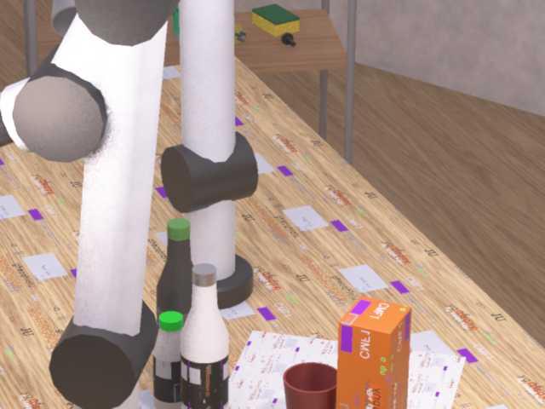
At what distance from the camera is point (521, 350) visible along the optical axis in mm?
2846

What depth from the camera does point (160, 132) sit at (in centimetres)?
347.2

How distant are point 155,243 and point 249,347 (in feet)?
1.10

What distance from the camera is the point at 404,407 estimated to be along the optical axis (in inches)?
101.48

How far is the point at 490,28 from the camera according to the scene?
16.870ft

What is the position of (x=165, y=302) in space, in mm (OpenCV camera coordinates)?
(-138, 127, 2691)

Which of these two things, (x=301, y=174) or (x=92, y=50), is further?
(x=301, y=174)

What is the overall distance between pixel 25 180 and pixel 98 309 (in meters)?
0.88

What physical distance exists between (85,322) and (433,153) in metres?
2.55

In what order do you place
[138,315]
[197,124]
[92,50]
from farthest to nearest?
[197,124] → [138,315] → [92,50]

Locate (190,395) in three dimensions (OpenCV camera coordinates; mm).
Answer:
(-103, 239, 2612)

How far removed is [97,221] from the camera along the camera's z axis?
2.41 metres

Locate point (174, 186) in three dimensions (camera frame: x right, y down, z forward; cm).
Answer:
(-13.6, -2.5, 289.2)

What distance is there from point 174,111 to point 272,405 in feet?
3.12

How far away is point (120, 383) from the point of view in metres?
2.48

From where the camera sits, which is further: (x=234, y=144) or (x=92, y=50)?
(x=234, y=144)

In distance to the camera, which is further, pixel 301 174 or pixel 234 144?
pixel 301 174

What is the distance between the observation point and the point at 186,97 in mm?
2834

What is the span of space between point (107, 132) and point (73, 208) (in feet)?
2.87

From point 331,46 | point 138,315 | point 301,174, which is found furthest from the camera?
point 331,46

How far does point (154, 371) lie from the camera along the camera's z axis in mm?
2683

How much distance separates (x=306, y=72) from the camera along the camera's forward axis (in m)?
5.38

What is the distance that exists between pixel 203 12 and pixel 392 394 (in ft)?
1.94
